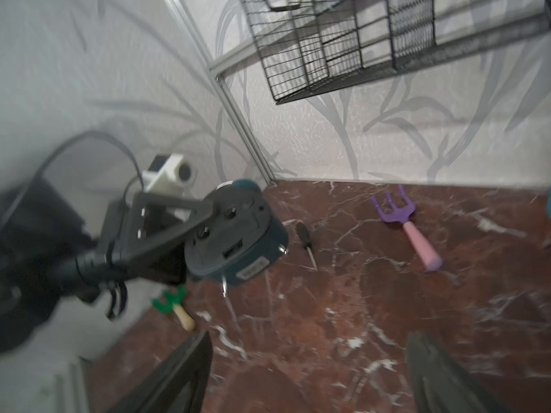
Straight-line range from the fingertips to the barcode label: 5.2in.
